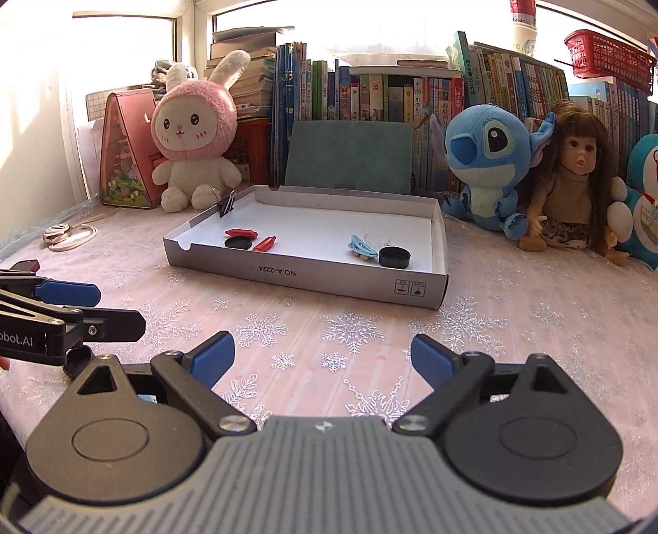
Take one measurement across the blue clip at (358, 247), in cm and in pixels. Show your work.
True span ≈ 3.1 cm
Edges: (350, 241), (372, 258)
Span in pixels = √((372 - 350)² + (258 - 241)²) = 28 px
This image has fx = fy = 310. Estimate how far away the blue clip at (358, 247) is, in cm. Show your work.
Distance from the camera = focal length · true span / span in pixels = 310 · 3.1 / 28 = 34.3 cm
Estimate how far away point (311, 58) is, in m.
0.481
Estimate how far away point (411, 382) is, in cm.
19.1
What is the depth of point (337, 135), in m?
0.495
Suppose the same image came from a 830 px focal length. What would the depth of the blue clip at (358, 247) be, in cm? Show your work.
Distance from the camera = focal length · true span / span in pixels = 830 · 3.1 / 28 = 91.9 cm
